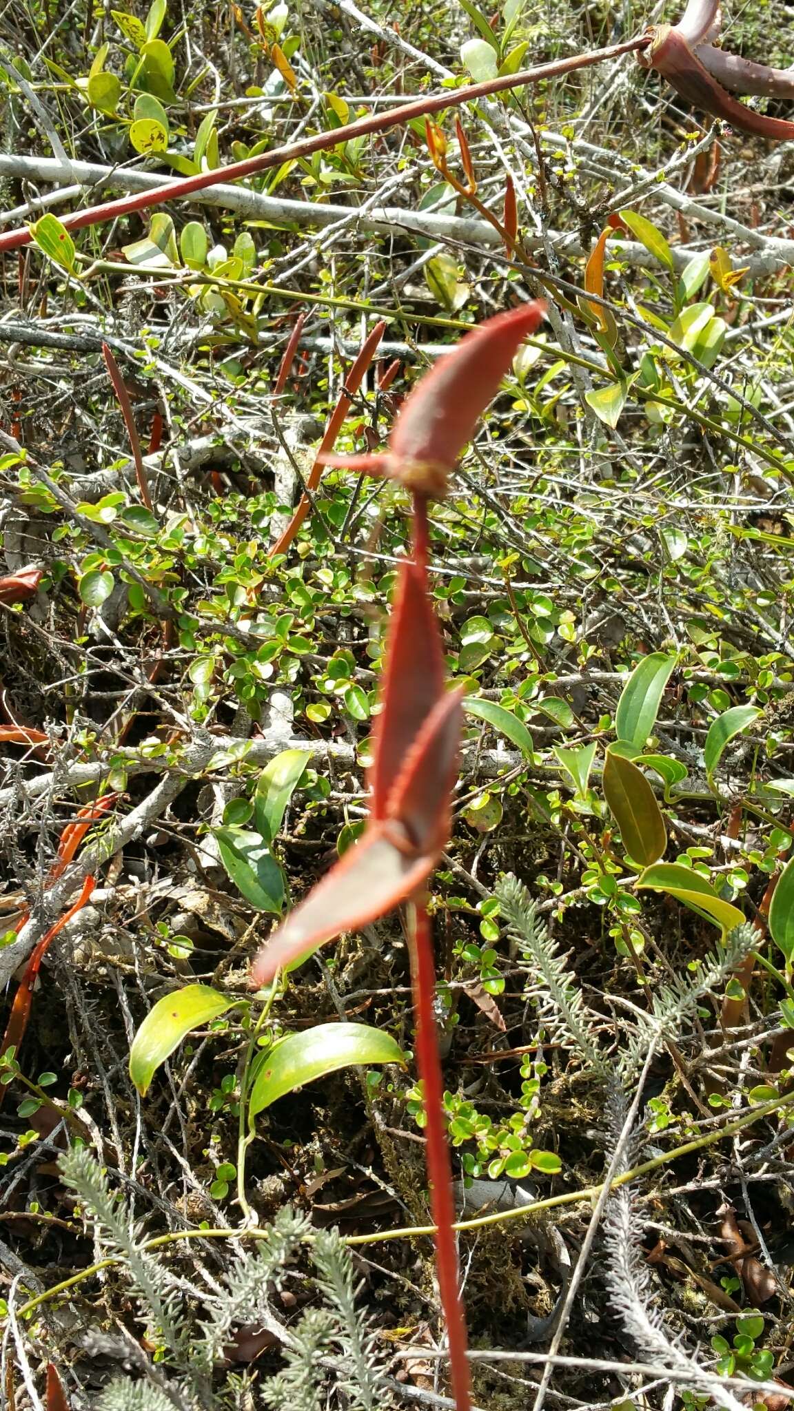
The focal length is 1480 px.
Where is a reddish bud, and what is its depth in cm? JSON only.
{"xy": [449, 404], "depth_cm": 28.9}
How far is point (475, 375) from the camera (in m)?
0.29
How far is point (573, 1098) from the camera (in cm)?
67.3
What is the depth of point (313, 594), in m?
0.77
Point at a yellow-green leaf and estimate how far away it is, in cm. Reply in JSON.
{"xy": [318, 1059], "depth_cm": 57.4}
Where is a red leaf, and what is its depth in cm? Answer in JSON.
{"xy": [404, 682], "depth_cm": 28.7}
